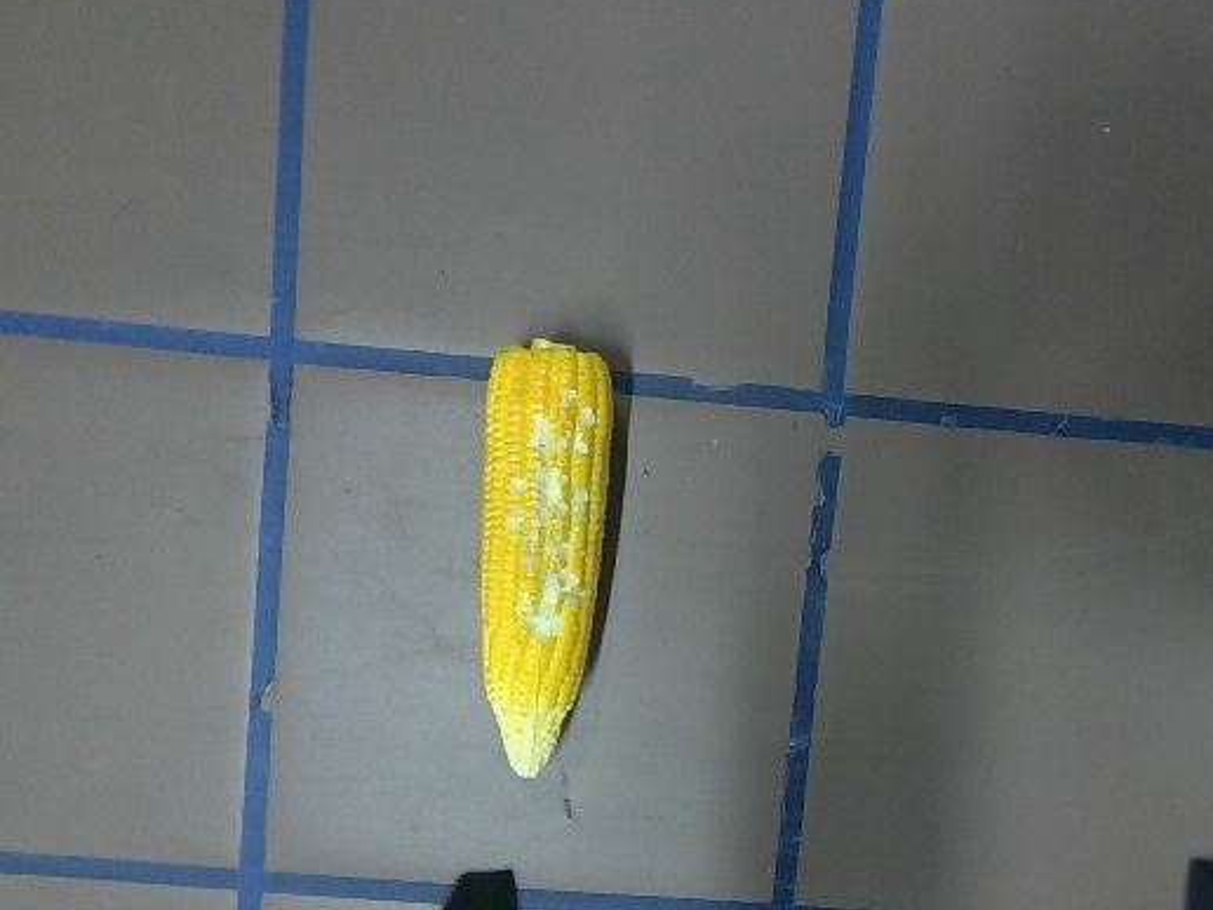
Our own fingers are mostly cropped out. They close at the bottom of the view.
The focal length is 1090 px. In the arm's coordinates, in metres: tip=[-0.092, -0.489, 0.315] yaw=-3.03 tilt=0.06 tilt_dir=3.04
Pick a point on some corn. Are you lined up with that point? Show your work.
Corn: at (551, 389)
Spot straight below the gripper: (742, 541)
Gap right in the picture ≈ -0.079 m
Gap up in the picture ≈ 0.069 m
Picture right, in the arm's axes = (cos(yaw), sin(yaw)) = (cos(-3.03), sin(-3.03)) = (-0.994, -0.111)
Picture up, in the arm's axes = (-sin(yaw), cos(yaw)) = (0.111, -0.994)
Move = gap right × picture right + gap up × picture up = -0.079 × (-0.994, -0.111) + 0.069 × (0.111, -0.994) = (0.086, -0.060) m
New position = tip + move = (-0.092, -0.489) + (0.086, -0.060) = (-0.006, -0.549) m
Length of the move = √(0.086² + (-0.060)²) = 0.105 m
Lined up (within 0.02 m)? 0.105 ≥ 0.02, so no
